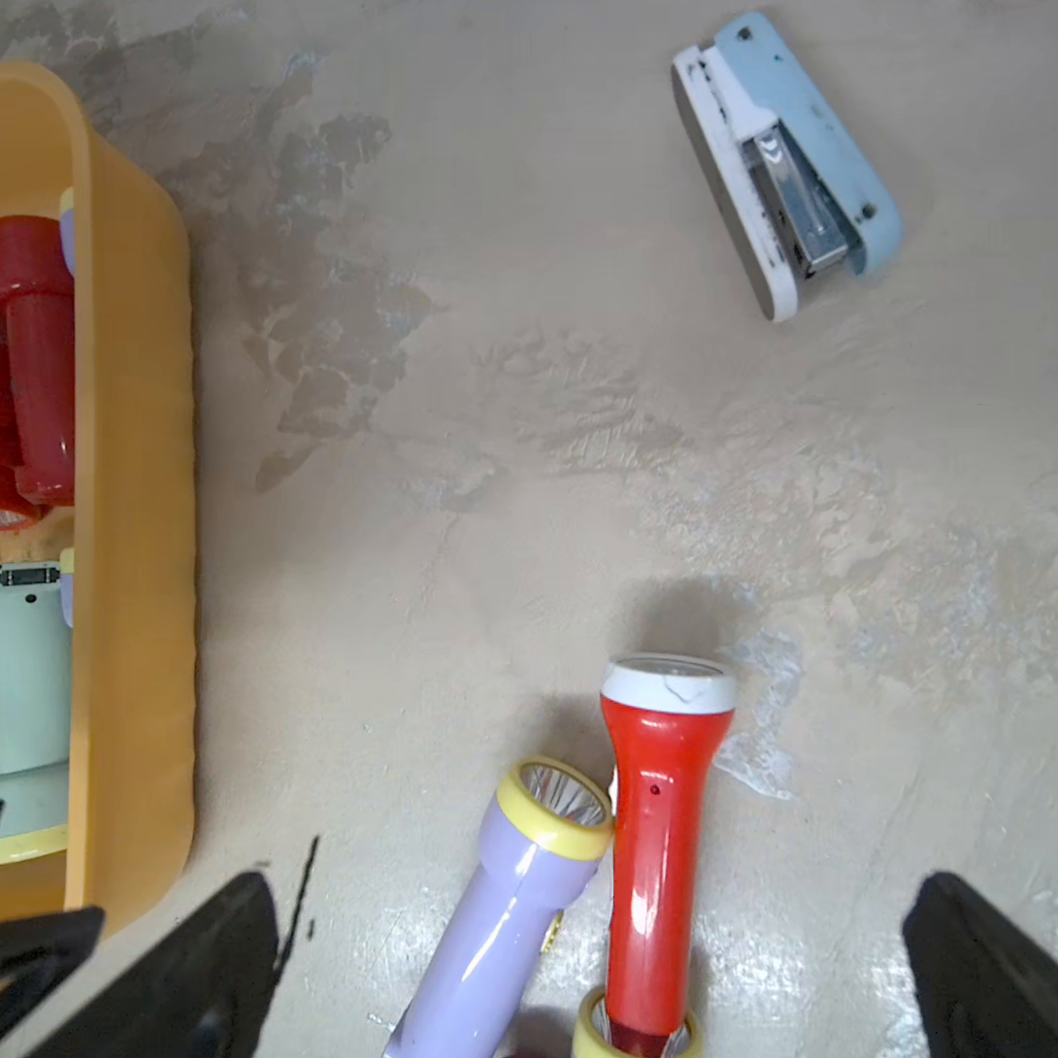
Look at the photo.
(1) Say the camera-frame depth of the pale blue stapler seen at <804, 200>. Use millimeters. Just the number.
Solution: 242
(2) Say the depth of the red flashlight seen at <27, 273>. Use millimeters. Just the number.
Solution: 296
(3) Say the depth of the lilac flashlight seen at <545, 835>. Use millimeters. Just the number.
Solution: 227
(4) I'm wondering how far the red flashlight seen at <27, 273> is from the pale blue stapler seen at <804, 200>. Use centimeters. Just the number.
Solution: 33.9
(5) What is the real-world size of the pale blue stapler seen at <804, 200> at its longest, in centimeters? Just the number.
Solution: 9.4
